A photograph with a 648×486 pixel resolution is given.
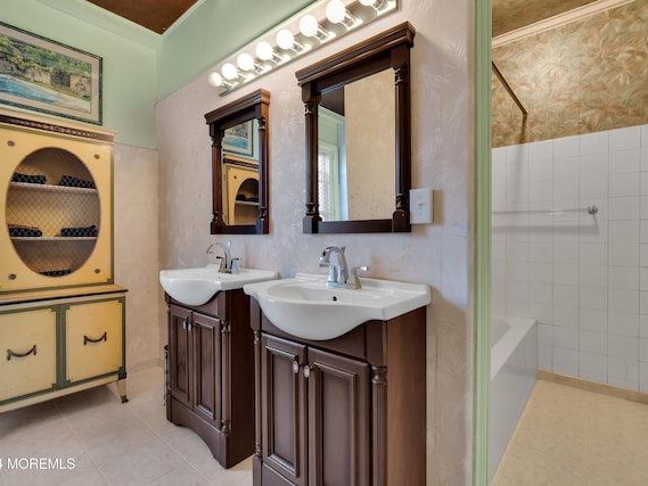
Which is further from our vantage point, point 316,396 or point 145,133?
point 145,133

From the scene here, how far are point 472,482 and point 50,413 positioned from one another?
2378 mm

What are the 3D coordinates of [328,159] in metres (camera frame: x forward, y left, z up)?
(1.62, -0.02, 0.40)

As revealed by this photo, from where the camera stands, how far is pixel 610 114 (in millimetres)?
2211

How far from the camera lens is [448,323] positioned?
121 centimetres

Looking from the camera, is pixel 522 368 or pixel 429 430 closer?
pixel 429 430

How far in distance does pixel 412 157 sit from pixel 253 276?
0.97 m

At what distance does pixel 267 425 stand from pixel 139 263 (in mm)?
1947

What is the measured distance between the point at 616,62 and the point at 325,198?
2198mm

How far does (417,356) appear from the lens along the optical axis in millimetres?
1196

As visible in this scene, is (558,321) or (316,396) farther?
(558,321)

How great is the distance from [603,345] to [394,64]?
236 cm

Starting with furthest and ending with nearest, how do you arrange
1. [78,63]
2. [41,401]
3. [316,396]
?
[78,63], [41,401], [316,396]

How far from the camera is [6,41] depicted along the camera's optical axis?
82.4 inches

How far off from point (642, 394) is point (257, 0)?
3.40 metres

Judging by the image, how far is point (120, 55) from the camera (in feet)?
8.50

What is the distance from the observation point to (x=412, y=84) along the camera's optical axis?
4.28ft

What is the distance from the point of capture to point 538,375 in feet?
8.18

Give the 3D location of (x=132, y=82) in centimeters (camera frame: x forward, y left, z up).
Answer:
(267, 152, 128)

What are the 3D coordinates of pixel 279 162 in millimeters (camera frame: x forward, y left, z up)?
(1834, 243, 443)

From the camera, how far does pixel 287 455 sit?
1270mm

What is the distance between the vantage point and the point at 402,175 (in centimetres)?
129

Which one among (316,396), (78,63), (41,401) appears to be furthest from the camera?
(78,63)
